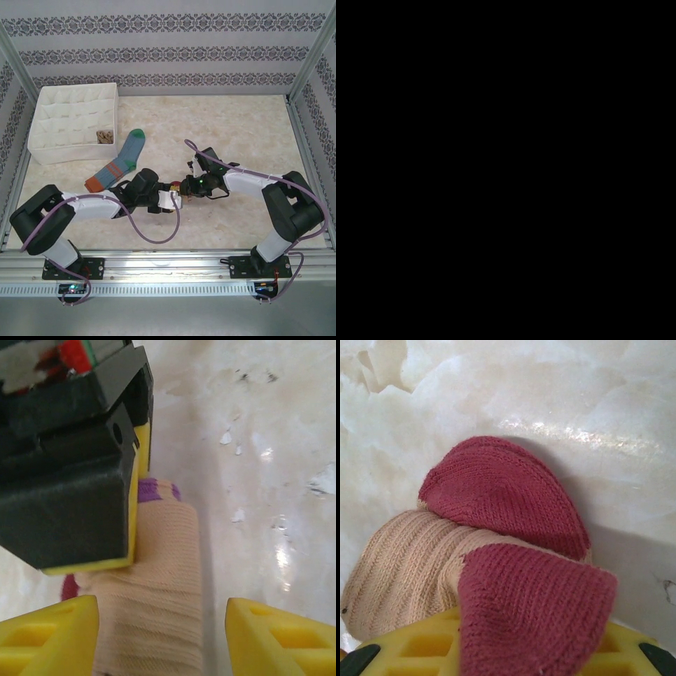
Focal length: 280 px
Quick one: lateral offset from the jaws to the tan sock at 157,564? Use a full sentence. Measured sideways from the fingers, the position of the tan sock at 157,564 is 0.2 centimeters to the left.
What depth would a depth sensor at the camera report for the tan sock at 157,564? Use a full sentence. The tan sock at 157,564 appears at a camera distance of 11.4 centimeters.
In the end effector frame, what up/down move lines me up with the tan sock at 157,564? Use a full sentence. Seen from the wrist camera, the tan sock at 157,564 sits off the gripper axis vertically, at 0.2 centimeters up.
